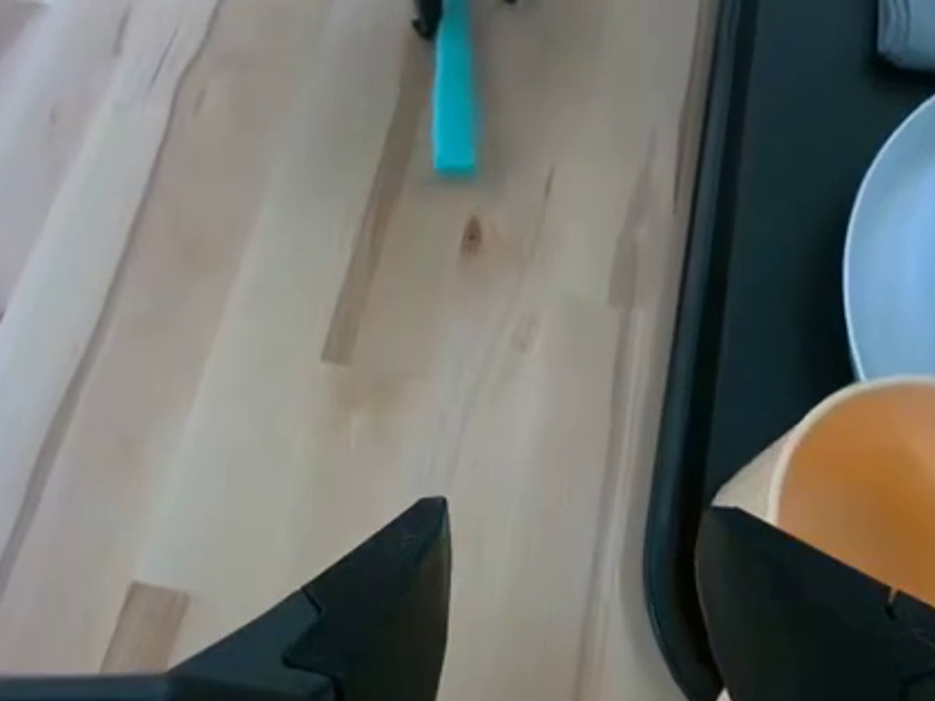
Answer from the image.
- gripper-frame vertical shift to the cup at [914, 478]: down 4.4 cm
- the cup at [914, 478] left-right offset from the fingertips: right 11.8 cm
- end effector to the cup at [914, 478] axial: 10.9 cm
